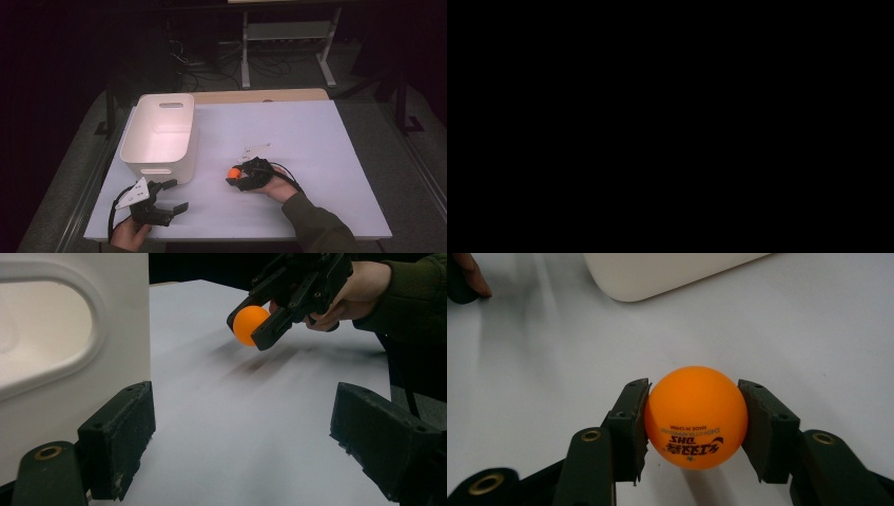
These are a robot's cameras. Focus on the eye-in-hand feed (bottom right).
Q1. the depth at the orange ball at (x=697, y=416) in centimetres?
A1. It's 6.1 cm away.

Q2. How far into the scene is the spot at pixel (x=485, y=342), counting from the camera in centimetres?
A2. Looks like 19.9 cm.

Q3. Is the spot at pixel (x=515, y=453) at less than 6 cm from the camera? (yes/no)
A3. no

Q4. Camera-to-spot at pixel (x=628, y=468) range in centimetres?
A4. Around 6.9 cm.

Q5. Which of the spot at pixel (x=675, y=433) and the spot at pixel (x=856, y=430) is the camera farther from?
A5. Looks like the spot at pixel (x=856, y=430).

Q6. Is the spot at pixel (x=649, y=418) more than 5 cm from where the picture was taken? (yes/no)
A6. yes

